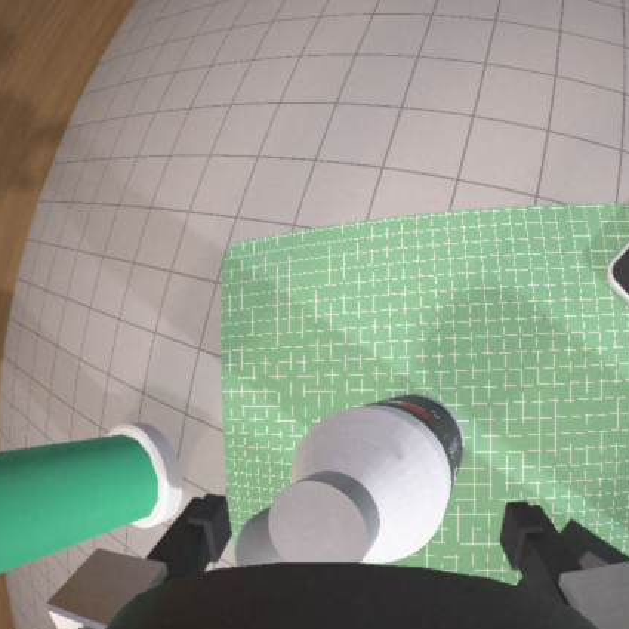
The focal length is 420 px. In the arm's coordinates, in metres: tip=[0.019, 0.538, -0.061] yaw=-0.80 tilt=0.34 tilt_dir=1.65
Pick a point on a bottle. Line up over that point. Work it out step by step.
Bottle: at (382, 468)
Going straight down, the gripper lands at: (369, 520)
Error right in the image ≈ 0.001 m
Error up in the image ≈ 0.013 m
Image right, in the arm's axes = (cos(yaw), sin(yaw)) = (cos(-0.80), sin(-0.80)) = (0.697, -0.717)
Image up, in the arm's axes = (-sin(yaw), cos(yaw)) = (0.717, 0.697)
Move = error right × image right + error up × image up = 0.001 × (0.697, -0.717) + 0.013 × (0.717, 0.697) = (0.010, 0.008) m
Goal = tip + move = (0.019, 0.538) + (0.010, 0.008) = (0.029, 0.546) m
Distance to move = √(0.010² + 0.008²) = 0.013 m
Lined up to begin with (within 0.02 m)? 0.013 < 0.02, so yes
